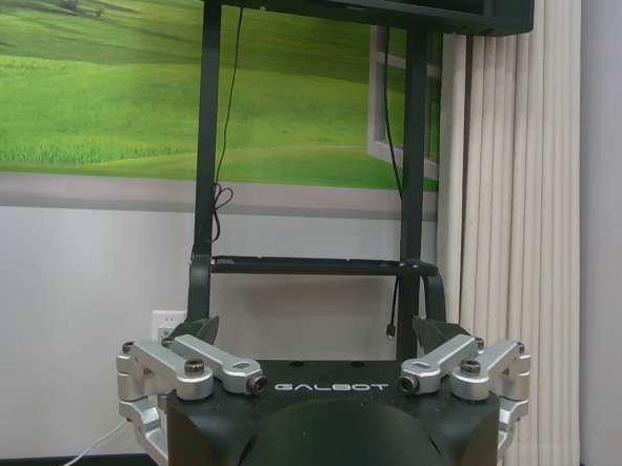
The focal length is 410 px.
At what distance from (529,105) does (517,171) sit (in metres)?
0.176

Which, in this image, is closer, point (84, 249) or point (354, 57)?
point (84, 249)

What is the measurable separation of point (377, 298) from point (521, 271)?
37.7 centimetres

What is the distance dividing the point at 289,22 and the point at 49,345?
104.3 centimetres

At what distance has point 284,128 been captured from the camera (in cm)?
110.3

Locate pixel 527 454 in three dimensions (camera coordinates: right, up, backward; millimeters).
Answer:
(561, -576, -1082)

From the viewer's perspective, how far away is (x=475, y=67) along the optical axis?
105.7cm

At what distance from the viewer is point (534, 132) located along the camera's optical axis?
3.539 feet

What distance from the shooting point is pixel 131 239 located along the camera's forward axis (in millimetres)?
1039

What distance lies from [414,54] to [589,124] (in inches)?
20.13

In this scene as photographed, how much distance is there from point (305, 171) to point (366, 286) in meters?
0.360

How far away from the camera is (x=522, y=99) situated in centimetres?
107.5

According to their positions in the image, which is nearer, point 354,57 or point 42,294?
point 42,294

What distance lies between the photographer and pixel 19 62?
98.1 centimetres

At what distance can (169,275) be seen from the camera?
1.058 m

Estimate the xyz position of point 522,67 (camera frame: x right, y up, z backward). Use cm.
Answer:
(54.6, 42.8, -107.4)

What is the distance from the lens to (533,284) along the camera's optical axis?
3.551 ft

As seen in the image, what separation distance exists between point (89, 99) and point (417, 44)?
837 mm

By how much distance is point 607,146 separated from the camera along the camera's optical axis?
1.063m

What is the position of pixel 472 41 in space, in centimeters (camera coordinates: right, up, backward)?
(41.3, 49.3, -106.4)
